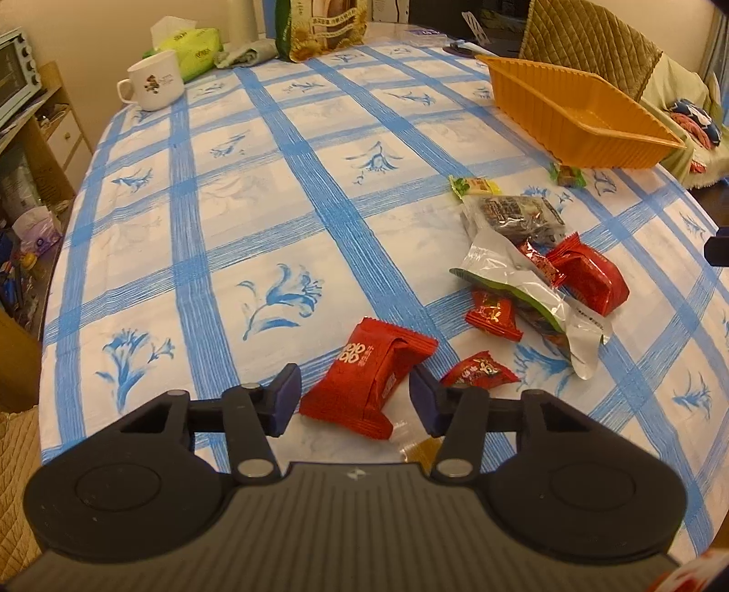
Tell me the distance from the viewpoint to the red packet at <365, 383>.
15.4 cm
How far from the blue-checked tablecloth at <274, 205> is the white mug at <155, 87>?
35.6 cm
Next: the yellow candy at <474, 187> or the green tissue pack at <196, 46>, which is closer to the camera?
The yellow candy
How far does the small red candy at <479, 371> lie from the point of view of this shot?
16.1 cm
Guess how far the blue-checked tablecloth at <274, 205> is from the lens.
26.5 cm
